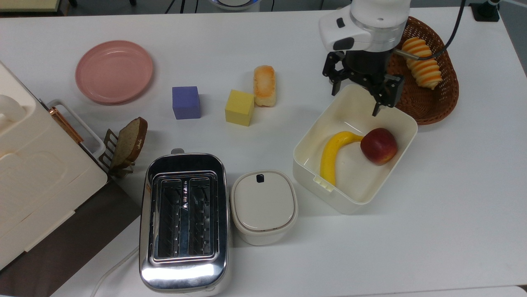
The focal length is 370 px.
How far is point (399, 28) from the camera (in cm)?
54.8
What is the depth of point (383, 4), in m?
0.51
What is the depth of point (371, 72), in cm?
62.2
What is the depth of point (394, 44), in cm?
57.5
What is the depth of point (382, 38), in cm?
55.3
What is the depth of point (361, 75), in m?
0.67
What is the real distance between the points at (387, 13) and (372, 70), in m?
0.12
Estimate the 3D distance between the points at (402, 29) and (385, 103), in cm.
15.7
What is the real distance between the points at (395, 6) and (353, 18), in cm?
6.4
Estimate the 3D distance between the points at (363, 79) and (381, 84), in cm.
4.4
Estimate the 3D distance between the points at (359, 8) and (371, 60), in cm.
9.3
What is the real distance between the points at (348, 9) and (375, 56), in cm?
8.6
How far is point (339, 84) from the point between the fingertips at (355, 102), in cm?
4.8
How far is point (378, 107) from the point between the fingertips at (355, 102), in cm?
5.6
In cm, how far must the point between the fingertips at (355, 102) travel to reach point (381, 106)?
6.2
